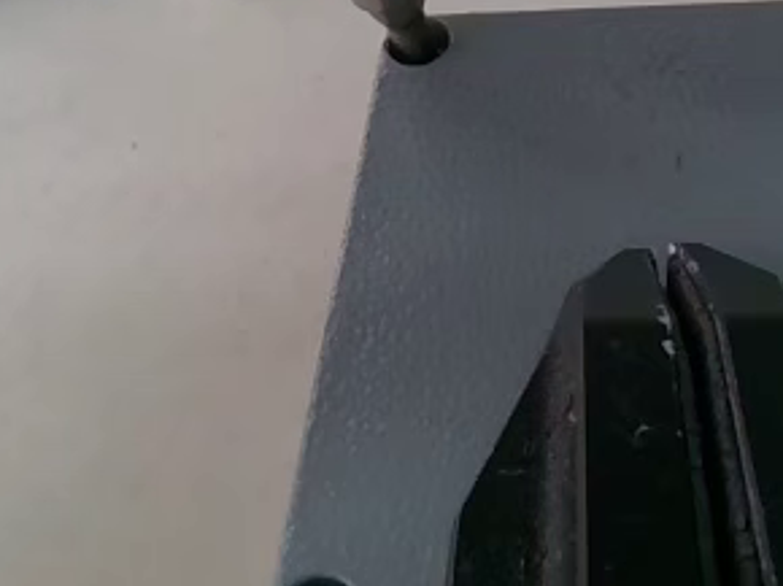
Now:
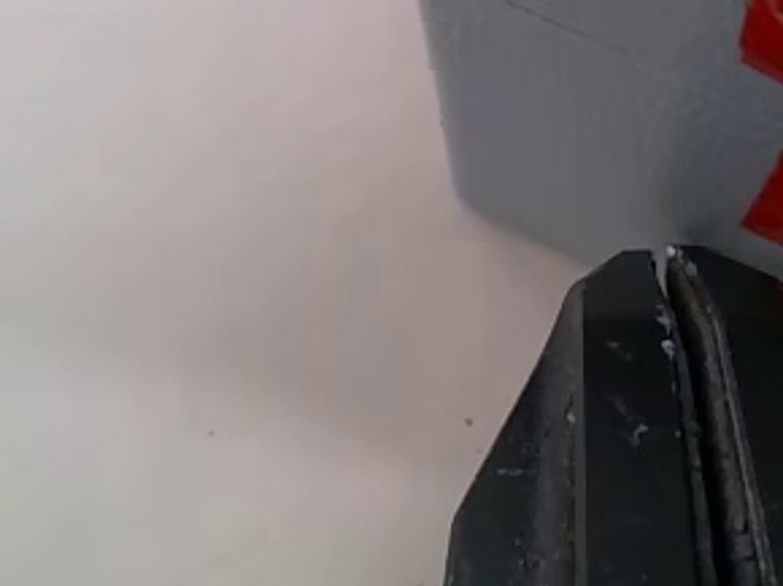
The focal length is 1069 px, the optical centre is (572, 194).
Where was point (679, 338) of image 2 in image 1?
on the gripper
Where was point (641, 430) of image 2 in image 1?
on the gripper
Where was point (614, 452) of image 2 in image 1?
on the gripper
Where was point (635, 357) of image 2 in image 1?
on the gripper
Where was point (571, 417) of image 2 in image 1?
on the gripper
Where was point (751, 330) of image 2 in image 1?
on the gripper
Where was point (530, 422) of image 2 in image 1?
on the gripper
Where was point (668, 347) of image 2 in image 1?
on the gripper
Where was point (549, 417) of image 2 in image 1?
on the gripper
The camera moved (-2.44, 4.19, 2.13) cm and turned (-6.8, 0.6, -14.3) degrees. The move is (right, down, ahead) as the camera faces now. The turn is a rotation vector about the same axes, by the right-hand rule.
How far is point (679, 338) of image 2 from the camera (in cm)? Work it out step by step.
Same point in image 1: it moves with the camera, so can't triangulate
Estimated depth ≈ 8.1 cm
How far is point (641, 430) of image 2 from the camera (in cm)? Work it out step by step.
Same point in image 1: it moves with the camera, so can't triangulate
Estimated depth ≈ 6.8 cm
